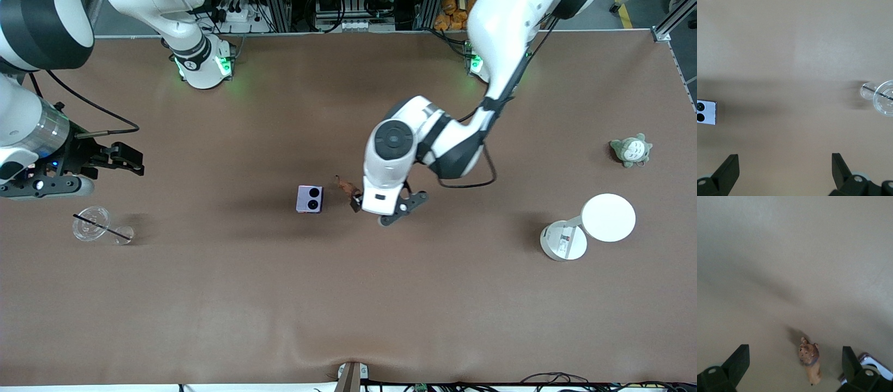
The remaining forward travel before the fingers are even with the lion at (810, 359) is 96 millimeters.
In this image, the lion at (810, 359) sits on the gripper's right.
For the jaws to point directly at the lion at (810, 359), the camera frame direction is down.
